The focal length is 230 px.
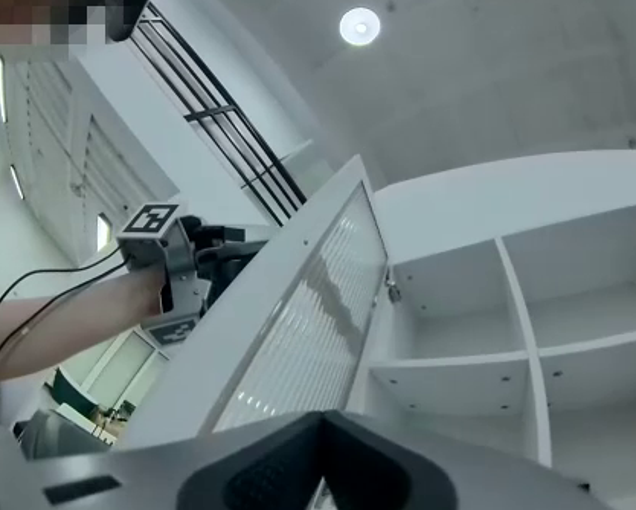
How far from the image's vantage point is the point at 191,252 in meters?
0.211

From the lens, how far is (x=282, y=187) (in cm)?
252.6

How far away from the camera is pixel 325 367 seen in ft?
1.002

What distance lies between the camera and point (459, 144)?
12.071ft

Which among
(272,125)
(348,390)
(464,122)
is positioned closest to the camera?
(348,390)

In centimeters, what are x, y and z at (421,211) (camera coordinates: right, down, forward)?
(64.0, -28.4, 137.9)

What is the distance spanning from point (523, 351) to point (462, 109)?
4.630 m

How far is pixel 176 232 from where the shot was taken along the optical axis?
0.218 meters

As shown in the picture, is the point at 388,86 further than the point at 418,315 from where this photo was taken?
Yes

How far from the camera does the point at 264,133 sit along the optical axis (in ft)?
9.362

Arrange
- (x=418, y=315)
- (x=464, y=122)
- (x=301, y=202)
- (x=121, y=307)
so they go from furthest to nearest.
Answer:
(x=464, y=122), (x=301, y=202), (x=418, y=315), (x=121, y=307)

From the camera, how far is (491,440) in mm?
304

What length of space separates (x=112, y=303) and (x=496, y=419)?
2.221ft

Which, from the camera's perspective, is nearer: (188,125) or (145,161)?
(145,161)

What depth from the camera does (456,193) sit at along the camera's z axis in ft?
4.322

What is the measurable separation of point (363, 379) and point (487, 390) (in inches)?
8.81

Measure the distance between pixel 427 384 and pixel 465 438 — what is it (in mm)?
189

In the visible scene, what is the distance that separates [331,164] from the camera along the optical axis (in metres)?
3.887

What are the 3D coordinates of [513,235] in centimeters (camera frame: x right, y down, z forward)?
(43.9, -6.0, 43.6)

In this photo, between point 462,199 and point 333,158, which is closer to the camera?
point 462,199

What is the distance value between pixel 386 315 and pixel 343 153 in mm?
3871

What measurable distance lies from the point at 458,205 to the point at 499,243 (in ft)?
2.900

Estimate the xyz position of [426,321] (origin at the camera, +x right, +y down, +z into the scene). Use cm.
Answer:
(34.6, 20.3, 66.8)
